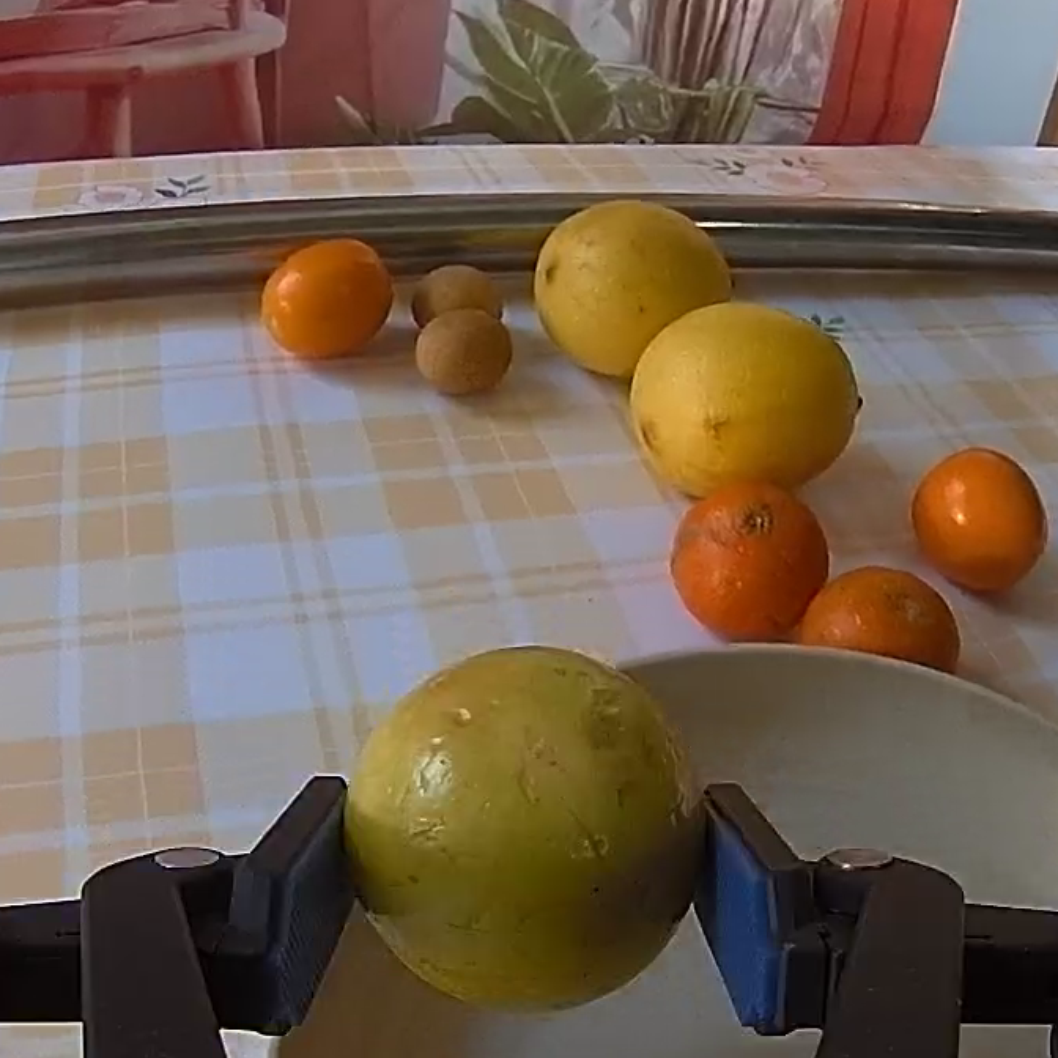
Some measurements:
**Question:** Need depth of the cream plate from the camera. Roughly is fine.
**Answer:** ~9 inches

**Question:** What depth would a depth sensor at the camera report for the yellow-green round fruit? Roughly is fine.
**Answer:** ~5 inches

